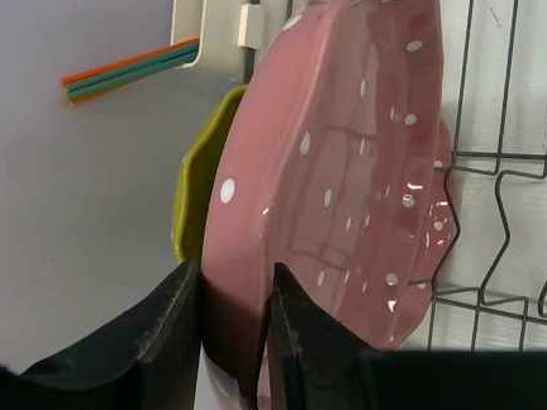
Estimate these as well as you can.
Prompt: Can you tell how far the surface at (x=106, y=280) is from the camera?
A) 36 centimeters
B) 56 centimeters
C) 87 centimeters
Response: A)

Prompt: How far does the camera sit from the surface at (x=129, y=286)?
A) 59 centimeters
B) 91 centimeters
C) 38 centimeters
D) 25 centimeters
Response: C)

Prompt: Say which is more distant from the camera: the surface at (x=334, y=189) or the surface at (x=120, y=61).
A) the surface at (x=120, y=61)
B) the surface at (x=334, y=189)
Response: A)

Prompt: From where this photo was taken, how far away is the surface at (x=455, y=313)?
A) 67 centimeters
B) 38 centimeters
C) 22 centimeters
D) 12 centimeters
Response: B)

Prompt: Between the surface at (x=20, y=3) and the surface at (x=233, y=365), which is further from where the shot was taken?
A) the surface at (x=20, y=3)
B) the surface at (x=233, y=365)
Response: A)

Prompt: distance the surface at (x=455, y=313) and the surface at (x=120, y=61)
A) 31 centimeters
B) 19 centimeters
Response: A)

